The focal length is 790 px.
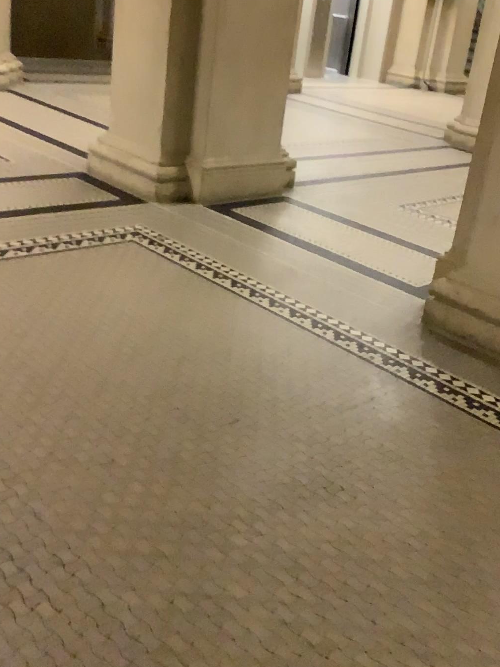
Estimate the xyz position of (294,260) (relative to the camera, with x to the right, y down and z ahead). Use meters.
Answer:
(0.22, -0.36, 3.85)

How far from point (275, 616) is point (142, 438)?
2.45 feet

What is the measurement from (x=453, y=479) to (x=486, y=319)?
3.50ft

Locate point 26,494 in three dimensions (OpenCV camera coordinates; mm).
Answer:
(-552, 397, 2019)

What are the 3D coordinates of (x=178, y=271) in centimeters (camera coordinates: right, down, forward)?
(-32, -28, 357)

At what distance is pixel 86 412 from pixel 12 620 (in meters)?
0.82

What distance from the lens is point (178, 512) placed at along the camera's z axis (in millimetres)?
2021

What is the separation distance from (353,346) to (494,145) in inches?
39.2

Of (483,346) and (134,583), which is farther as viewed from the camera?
(483,346)

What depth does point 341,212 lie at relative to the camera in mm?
4632

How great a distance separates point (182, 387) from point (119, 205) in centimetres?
209

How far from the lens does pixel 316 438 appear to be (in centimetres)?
242

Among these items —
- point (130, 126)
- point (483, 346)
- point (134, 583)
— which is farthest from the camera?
point (130, 126)

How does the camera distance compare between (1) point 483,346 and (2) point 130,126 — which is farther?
(2) point 130,126

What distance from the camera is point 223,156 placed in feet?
15.5

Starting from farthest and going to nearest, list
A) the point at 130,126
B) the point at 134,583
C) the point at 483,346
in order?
1. the point at 130,126
2. the point at 483,346
3. the point at 134,583

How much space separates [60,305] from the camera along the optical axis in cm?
309

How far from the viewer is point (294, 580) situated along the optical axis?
1848 millimetres

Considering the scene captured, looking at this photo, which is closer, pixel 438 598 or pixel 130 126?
pixel 438 598

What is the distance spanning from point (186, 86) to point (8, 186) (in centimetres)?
116

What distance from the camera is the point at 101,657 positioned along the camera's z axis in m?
1.60

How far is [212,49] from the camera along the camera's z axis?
446 centimetres

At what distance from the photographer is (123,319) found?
302cm
